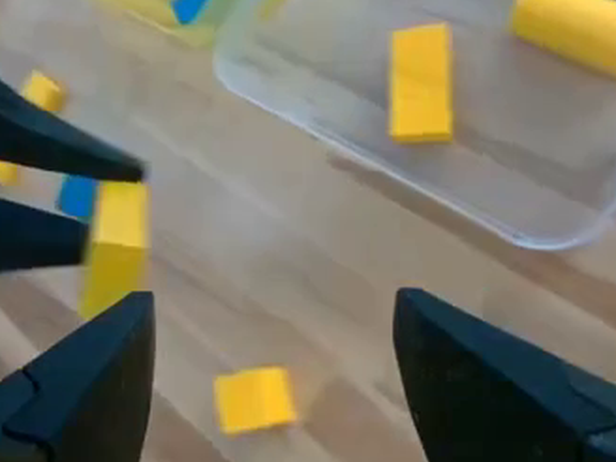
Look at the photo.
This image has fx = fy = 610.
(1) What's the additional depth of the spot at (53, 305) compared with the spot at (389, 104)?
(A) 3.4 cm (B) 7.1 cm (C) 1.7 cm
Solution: B
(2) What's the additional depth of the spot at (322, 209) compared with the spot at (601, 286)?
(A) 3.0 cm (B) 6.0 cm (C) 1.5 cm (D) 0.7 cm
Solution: B
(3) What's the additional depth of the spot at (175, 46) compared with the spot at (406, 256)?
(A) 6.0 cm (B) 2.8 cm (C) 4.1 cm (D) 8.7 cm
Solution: D
